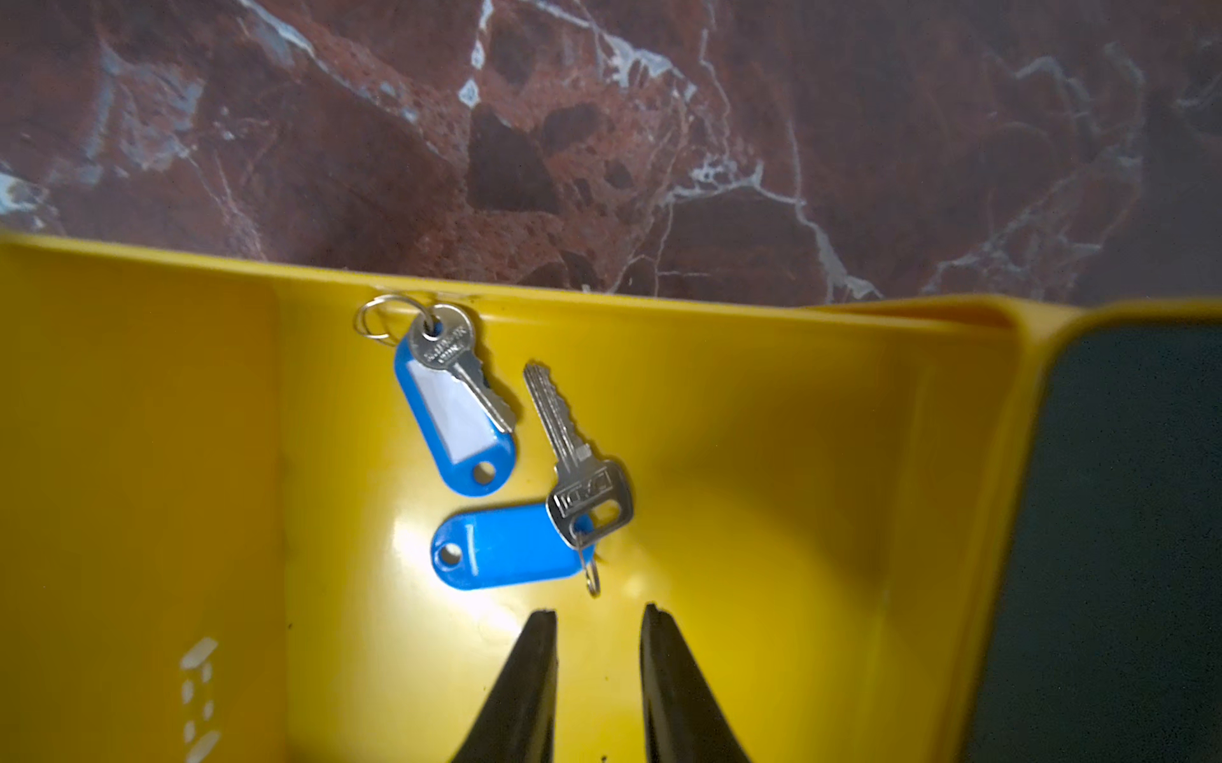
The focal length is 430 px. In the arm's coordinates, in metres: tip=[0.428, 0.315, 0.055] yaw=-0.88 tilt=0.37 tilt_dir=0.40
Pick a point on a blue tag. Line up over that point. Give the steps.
Blue tag: at (498, 547)
Where the gripper would land: (586, 549)
Gap right in the image ≈ -0.026 m
Gap up in the image ≈ 0.001 m
Image right, in the arm's axes = (cos(yaw), sin(yaw)) = (cos(-0.88), sin(-0.88)) = (0.637, -0.771)
Image up, in the arm's axes = (-sin(yaw), cos(yaw)) = (0.771, 0.637)
Move = gap right × image right + gap up × image up = -0.026 × (0.637, -0.771) + 0.001 × (0.771, 0.637) = (-0.016, 0.021) m
New position = tip + move = (0.428, 0.315) + (-0.016, 0.021) = (0.412, 0.336) m
Distance to move = √((-0.016)² + 0.021²) = 0.026 m
Lined up before the move (within 0.02 m)? 0.026 ≥ 0.02, so no
